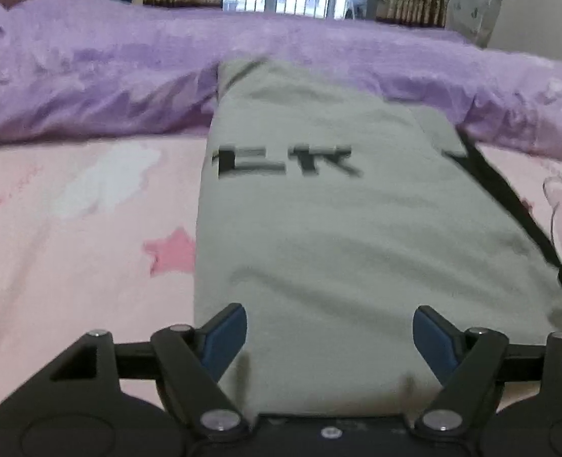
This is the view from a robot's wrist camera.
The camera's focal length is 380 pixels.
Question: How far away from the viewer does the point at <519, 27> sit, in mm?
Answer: ~1629 millimeters

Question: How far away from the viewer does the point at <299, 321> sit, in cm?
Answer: ~17.5 centimeters

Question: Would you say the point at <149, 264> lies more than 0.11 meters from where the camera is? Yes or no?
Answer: yes

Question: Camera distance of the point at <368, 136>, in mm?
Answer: ~318 millimeters

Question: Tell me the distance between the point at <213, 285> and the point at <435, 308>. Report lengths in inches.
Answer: ~4.6 inches

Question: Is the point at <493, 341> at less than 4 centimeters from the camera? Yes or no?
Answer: no

